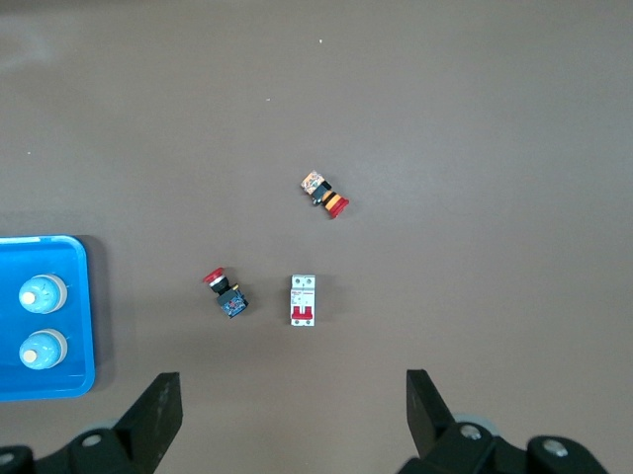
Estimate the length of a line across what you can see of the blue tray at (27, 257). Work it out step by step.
Actual span ≈ 26.2 cm
Opposite edges: (47, 236), (47, 398)
Span in the image = 398 - 236 = 162 px
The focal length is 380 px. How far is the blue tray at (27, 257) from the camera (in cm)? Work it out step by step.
Distance = focal length * actual span / span in the image = 380 * 26.2 / 162 = 61.5 cm
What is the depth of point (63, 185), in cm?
62.6
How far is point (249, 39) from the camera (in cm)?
61.6
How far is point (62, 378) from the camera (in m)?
0.631
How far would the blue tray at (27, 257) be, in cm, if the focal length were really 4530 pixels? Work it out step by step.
Distance = focal length * actual span / span in the image = 4530 * 26.2 / 162 = 732.6 cm
